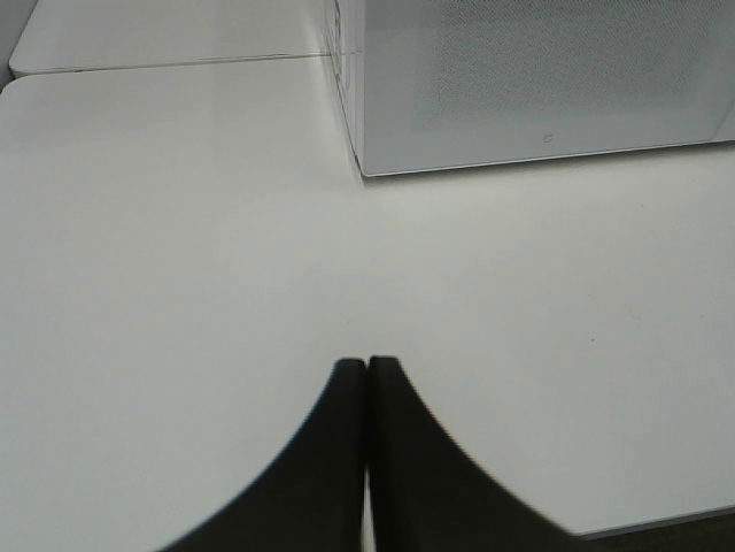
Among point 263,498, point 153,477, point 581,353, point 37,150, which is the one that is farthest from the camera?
point 37,150

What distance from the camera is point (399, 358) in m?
0.410

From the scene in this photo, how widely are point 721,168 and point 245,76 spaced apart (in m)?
0.503

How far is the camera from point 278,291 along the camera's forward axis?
0.450 metres

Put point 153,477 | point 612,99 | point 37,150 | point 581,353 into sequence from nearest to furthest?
point 153,477, point 581,353, point 612,99, point 37,150

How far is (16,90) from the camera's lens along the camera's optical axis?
2.058 ft

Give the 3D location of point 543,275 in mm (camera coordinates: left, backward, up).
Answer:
(-145, -462, -20)

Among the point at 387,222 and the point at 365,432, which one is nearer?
the point at 365,432

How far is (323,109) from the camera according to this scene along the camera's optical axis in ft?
1.996

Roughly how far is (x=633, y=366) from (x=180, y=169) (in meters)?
0.424

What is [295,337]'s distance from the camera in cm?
42.2

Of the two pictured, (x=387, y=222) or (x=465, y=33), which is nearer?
(x=465, y=33)

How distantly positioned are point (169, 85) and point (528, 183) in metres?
0.404

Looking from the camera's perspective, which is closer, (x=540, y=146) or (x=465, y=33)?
(x=465, y=33)

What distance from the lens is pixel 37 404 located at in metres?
0.386

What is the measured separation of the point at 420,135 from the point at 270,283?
7.13 inches

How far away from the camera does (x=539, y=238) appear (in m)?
0.488

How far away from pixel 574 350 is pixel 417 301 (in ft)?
0.393

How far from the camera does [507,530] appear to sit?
6.1 centimetres

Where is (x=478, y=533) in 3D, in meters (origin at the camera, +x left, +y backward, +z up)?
(-0.012, -0.061, -0.030)

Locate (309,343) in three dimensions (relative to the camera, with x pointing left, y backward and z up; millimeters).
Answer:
(41, -419, -68)

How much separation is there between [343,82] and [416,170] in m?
0.114

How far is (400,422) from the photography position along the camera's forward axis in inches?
3.51
